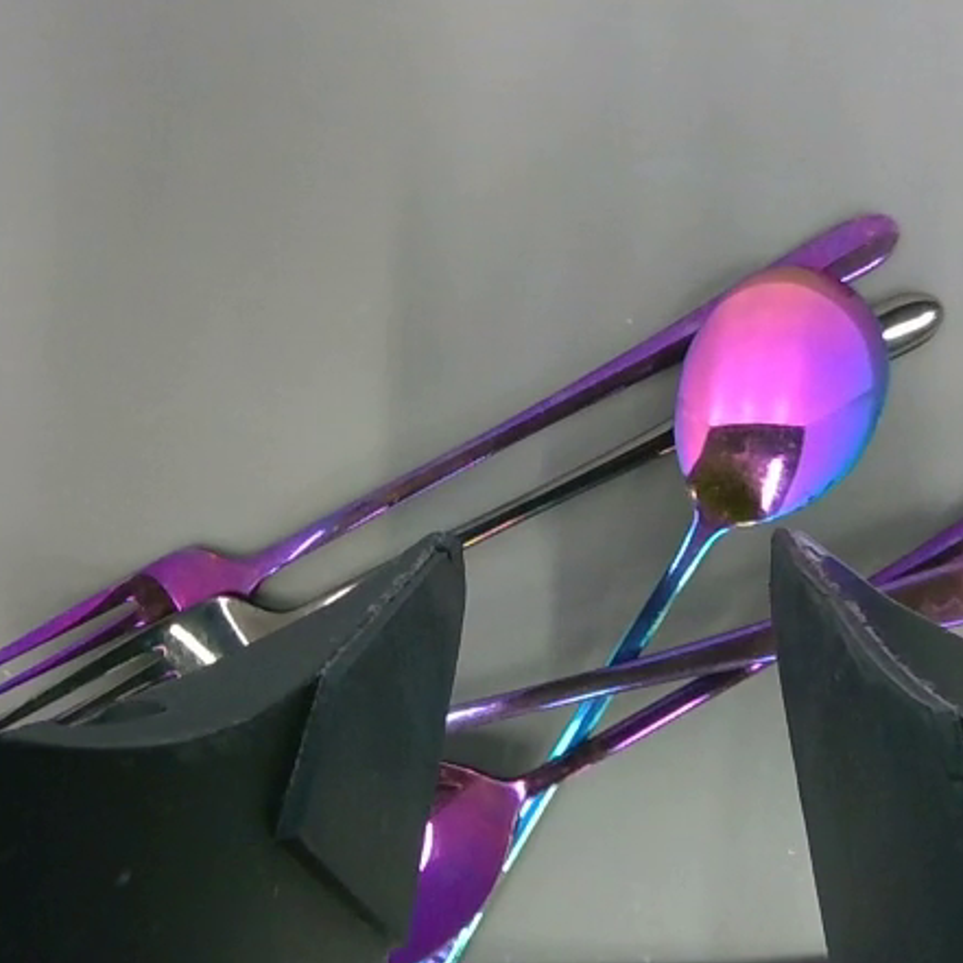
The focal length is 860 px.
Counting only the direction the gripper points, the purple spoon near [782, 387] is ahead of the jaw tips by 2.8 centimetres.
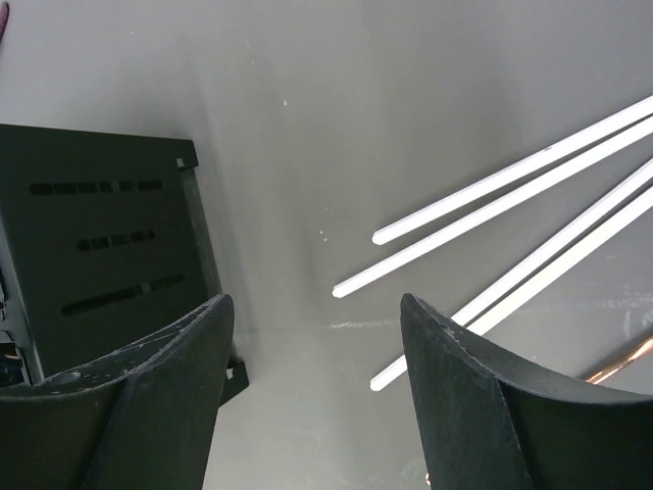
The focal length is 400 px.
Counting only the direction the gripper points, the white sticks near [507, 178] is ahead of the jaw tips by 7.0 centimetres.
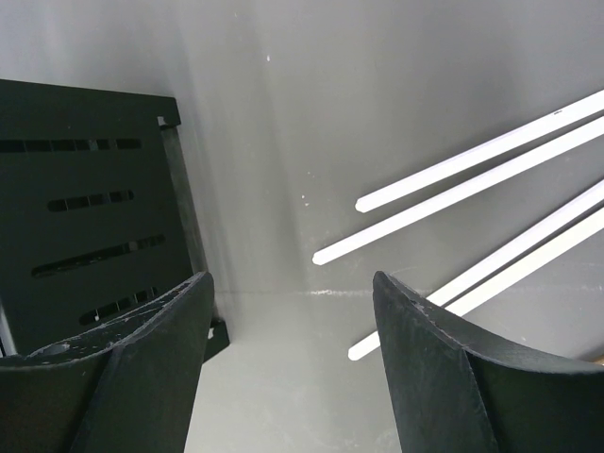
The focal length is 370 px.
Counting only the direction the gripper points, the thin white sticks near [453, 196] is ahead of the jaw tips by 4.6 centimetres.
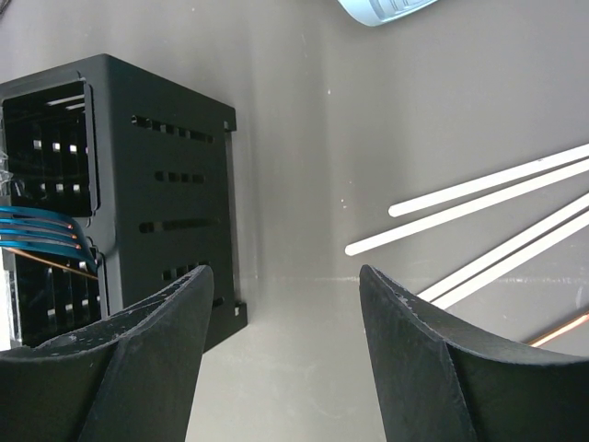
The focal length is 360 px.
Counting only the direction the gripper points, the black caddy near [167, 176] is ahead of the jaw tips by 9.0 centimetres.
